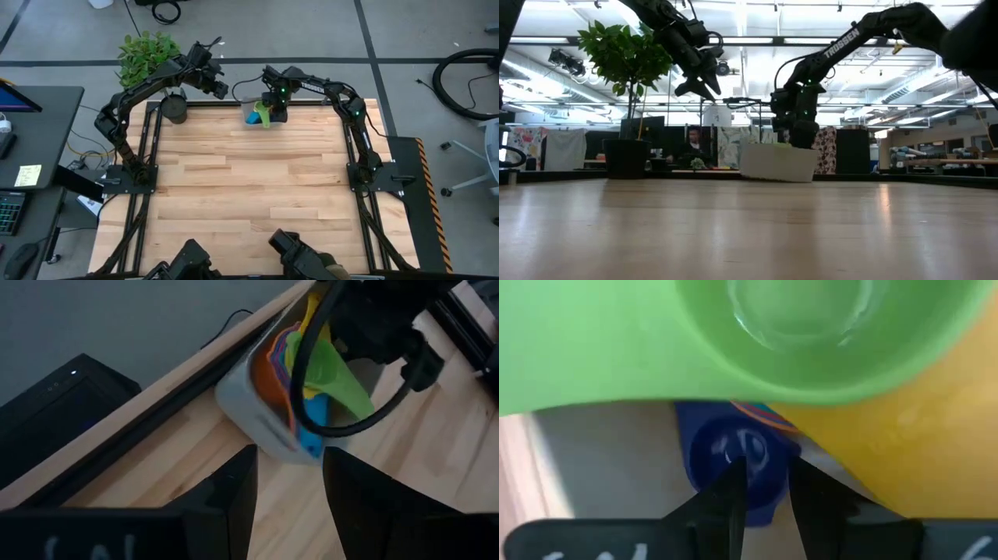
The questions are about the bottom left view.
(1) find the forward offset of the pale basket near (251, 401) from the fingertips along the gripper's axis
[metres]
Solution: about 0.140 metres
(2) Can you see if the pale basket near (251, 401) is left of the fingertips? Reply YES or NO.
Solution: YES
